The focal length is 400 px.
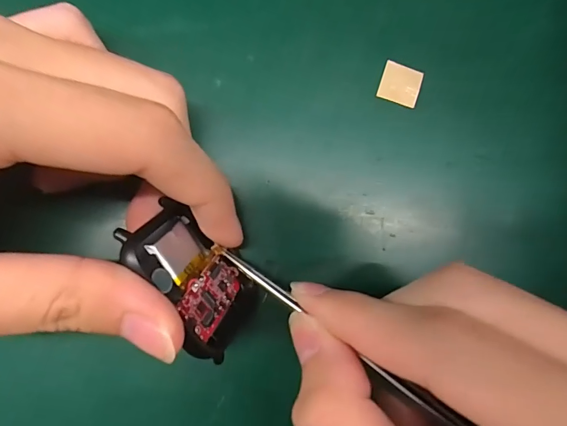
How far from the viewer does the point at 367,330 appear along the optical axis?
10.5 centimetres

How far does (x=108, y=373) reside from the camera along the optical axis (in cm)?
13.5

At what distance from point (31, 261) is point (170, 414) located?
0.246ft

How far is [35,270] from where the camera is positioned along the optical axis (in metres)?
0.10

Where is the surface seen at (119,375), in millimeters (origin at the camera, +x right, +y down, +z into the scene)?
(-56, 56, 136)

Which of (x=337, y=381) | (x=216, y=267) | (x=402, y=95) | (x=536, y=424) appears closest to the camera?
(x=536, y=424)

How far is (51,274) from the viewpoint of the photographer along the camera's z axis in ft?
0.32

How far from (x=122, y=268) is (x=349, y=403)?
0.07m

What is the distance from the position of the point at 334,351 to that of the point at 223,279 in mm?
45

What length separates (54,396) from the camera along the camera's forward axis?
0.13 m

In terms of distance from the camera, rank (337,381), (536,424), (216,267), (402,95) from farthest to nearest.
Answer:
(402,95) > (216,267) > (337,381) > (536,424)

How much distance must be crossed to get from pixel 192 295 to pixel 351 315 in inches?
1.89

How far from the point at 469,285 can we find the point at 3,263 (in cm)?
11.8

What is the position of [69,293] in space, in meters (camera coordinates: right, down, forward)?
(-0.052, 0.020, 0.096)

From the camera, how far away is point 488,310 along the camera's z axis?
101 mm

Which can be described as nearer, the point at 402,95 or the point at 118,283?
the point at 118,283

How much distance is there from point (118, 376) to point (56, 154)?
86 mm

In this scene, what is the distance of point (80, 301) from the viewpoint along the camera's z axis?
9.7 cm

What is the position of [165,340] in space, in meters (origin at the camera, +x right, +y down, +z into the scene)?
(-0.030, 0.032, 0.100)

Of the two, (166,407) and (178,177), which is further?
(166,407)

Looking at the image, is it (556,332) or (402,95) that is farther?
(402,95)

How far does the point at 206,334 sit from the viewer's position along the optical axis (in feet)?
0.39

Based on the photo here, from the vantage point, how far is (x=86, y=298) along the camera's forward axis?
97 mm
